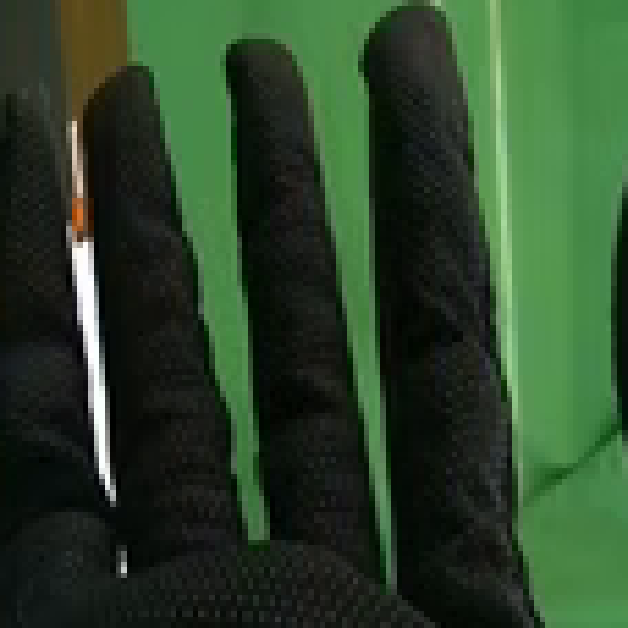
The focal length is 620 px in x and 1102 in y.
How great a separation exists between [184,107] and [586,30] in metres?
0.797

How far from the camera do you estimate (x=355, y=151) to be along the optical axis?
126.4 centimetres

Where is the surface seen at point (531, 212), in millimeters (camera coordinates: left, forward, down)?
(-432, 1291, -116)

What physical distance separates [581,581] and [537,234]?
1.459 feet

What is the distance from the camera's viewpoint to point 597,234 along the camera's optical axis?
1.301 m

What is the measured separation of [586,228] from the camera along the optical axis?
129.9cm

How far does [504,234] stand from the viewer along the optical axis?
129.5 cm

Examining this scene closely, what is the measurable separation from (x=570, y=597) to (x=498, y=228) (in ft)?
1.603

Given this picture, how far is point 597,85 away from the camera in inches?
49.96

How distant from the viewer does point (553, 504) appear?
1.387m

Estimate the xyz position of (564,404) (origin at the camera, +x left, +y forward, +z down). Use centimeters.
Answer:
(-51.4, 134.4, 10.5)

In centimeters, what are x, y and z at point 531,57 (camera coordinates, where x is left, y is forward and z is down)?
(-42.3, 125.6, -28.4)

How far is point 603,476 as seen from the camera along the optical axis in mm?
1381

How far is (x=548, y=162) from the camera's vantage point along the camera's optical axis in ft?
4.201

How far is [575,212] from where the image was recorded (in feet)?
4.246
